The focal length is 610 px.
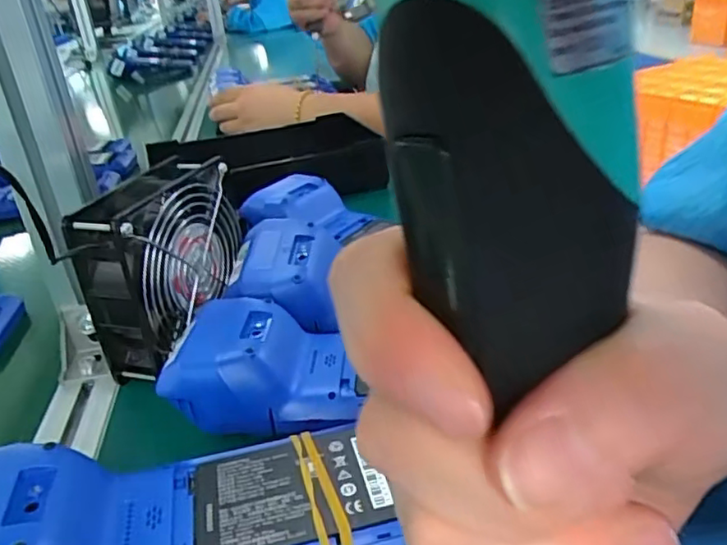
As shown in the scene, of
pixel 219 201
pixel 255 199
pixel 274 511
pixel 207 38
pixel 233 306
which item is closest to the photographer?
pixel 274 511

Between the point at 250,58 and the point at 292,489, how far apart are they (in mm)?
1633

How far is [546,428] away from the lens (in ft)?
0.324

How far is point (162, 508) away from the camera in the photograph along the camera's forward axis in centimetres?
26.1

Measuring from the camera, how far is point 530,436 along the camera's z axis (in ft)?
0.323

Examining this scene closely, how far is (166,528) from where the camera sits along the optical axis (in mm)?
252

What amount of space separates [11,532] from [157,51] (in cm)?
150.5

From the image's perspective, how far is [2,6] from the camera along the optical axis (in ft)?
1.107

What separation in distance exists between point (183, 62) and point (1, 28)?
4.070 ft

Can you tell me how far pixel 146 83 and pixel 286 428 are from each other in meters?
1.337

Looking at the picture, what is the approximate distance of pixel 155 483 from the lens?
0.907ft

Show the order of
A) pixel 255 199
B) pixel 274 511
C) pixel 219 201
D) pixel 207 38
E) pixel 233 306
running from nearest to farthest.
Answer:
pixel 274 511, pixel 233 306, pixel 219 201, pixel 255 199, pixel 207 38

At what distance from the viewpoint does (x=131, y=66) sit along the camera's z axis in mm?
1388

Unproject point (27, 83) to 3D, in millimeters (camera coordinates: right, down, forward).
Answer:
(-196, -111, 357)

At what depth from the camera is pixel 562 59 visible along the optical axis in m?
0.086

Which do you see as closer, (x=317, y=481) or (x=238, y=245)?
(x=317, y=481)

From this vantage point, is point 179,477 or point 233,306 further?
point 233,306

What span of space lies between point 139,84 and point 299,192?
109.4cm

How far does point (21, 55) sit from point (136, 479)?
0.818 feet

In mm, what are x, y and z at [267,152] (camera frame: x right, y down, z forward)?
(-115, -144, 731)

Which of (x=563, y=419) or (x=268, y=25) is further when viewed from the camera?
(x=268, y=25)

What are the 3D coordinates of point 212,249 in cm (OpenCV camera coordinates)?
(-10.2, -1.6, 41.4)

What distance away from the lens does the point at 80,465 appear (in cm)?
26.5
